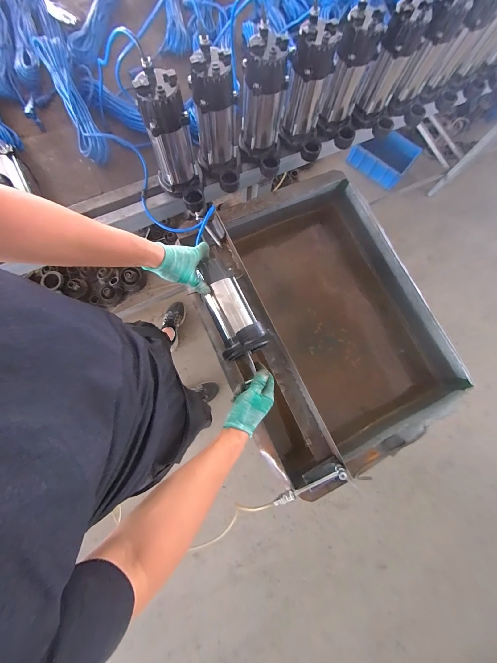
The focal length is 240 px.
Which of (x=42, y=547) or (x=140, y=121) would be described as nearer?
(x=42, y=547)

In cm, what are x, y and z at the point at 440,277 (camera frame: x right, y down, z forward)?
(123.5, -34.8, 155.1)

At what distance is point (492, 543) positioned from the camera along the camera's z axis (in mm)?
1268

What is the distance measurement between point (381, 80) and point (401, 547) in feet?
6.197

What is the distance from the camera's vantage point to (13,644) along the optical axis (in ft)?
0.495

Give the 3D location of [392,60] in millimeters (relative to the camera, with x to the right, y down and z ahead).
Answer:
(361, -680, 605)

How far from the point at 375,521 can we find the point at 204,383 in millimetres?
1119

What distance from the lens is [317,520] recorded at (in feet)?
4.009

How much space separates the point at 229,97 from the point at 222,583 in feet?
6.044

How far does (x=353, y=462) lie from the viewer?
57.2 cm

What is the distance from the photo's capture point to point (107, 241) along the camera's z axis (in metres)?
0.381

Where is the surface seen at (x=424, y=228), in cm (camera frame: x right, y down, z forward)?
(118.3, -69.2, 162.0)

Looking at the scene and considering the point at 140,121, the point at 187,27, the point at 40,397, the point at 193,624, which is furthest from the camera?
the point at 193,624

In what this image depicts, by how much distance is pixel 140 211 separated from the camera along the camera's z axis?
0.666m

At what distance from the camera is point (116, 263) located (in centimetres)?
42.4

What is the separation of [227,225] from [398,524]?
63.01 inches

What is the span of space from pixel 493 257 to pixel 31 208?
7.214 ft

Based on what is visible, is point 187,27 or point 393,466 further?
point 393,466

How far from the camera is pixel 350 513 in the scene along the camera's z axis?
4.033 ft

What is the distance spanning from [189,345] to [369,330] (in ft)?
3.111

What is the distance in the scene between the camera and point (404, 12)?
53.9cm

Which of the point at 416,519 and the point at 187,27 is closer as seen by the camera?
the point at 187,27

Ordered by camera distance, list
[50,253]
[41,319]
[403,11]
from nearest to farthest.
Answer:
[41,319], [50,253], [403,11]
